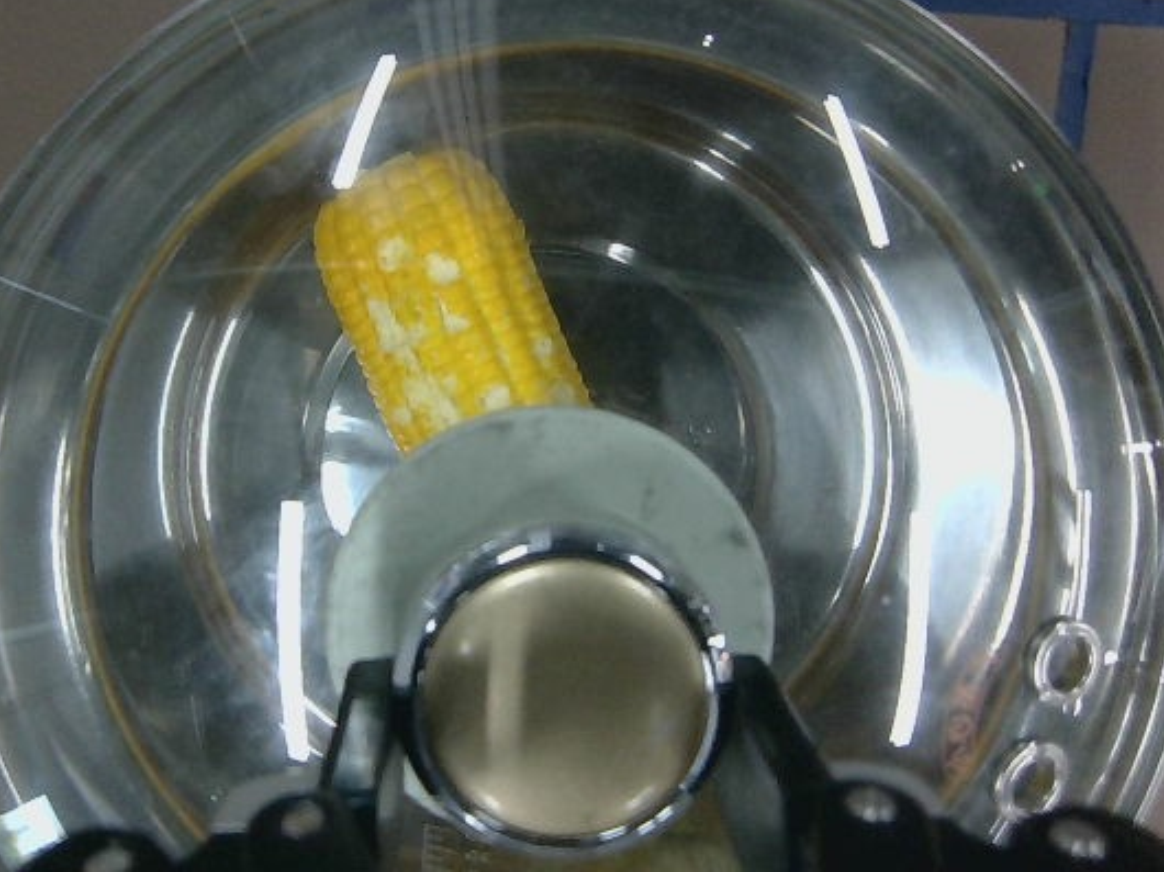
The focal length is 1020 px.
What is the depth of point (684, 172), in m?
0.249
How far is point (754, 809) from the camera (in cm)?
12.9
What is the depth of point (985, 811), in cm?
21.2
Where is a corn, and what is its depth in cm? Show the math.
Pixel: (431, 291)
Edges: (347, 337), (533, 263)
Span in the image = sqrt((533 - 347)^2 + (337 - 263)^2) = 200 px
True span: about 4.7 cm
Depth = focal length * true span / span in the image = 1020 * 4.7 / 200 = 24.0 cm
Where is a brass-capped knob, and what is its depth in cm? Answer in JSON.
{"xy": [561, 686], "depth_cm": 13.4}
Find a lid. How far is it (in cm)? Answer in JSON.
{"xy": [912, 389], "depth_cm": 24.1}
